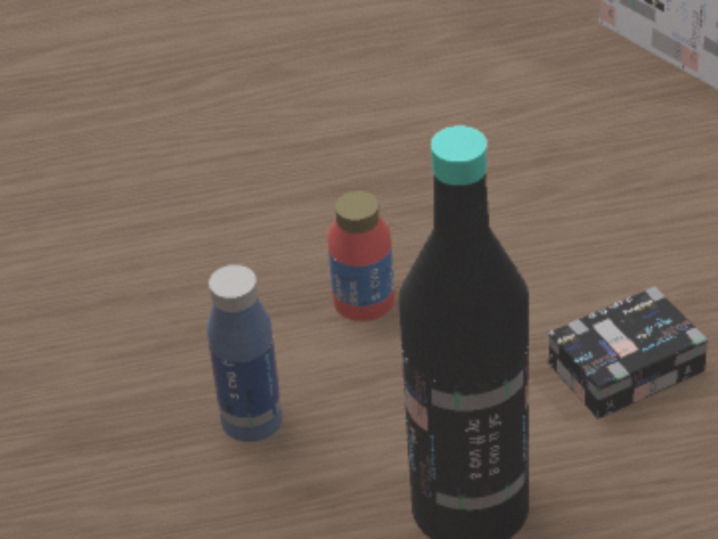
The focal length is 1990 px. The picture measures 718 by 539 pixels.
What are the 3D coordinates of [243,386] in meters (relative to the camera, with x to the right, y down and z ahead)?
(-0.076, 0.077, 1.303)

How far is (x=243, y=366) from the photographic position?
1291mm

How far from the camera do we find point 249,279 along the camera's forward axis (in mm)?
1268

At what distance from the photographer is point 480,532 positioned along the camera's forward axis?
4.096 ft

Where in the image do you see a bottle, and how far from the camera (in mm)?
(360, 259), 1378 mm

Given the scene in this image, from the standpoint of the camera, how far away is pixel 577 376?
1.339 m

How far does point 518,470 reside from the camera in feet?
4.035

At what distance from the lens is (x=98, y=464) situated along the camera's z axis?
1.333 meters

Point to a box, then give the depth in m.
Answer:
(627, 353), 1.336 m

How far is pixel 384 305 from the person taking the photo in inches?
55.74

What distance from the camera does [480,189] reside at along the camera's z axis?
1.094 metres
